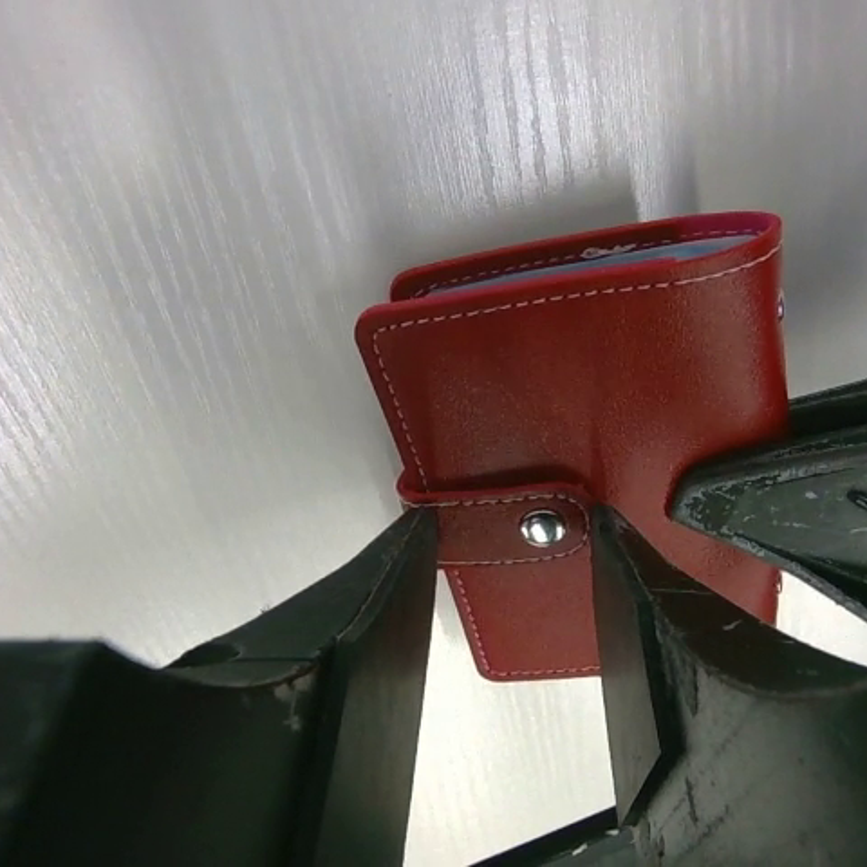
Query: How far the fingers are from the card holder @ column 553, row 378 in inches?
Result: That's about 1.3 in.
